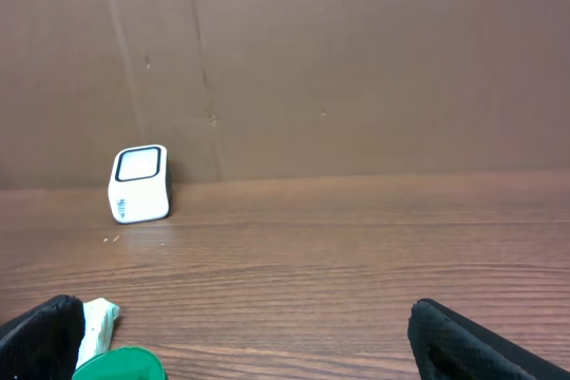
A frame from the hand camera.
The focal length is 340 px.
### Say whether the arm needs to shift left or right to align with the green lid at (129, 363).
Confirmed: left.

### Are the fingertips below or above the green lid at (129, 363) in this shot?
In the shot, the fingertips are above the green lid at (129, 363).

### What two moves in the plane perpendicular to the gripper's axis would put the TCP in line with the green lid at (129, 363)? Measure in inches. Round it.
The gripper should go 3 inches left and 4 inches down.

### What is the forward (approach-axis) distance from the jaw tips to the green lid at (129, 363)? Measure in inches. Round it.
3 inches or so.

